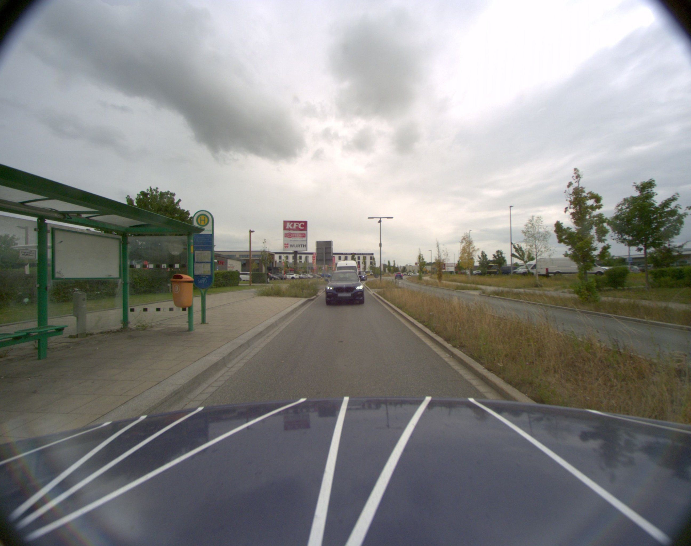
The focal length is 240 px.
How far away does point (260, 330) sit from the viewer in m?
6.40

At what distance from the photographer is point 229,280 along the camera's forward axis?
897 inches

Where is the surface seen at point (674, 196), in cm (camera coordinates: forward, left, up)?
(1363, -1840, 444)

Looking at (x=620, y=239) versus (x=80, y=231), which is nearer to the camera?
(x=80, y=231)

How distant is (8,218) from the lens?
342 cm

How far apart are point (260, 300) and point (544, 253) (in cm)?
2481

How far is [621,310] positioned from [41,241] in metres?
15.8

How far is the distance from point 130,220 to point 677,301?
20950 mm

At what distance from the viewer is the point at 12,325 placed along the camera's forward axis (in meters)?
6.08

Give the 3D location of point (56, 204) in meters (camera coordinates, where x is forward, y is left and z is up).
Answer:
(2.90, 3.46, 0.85)

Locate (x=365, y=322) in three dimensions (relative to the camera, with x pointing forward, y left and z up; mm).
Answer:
(8017, -622, -1542)

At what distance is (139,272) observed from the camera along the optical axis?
563 cm

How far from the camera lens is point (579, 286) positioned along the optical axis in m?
10.7

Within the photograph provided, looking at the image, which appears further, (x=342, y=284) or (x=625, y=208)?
(x=625, y=208)

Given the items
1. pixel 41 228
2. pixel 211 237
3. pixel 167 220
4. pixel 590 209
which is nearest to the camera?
pixel 41 228

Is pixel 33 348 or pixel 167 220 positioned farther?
pixel 167 220

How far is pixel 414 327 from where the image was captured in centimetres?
676

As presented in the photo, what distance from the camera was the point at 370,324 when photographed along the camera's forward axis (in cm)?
771

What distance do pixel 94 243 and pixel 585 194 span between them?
650 inches

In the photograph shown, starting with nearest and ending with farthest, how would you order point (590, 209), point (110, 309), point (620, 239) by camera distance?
1. point (110, 309)
2. point (590, 209)
3. point (620, 239)

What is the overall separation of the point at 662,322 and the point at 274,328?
1157 cm

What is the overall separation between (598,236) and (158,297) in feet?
68.2

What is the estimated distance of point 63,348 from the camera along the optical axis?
15.0ft
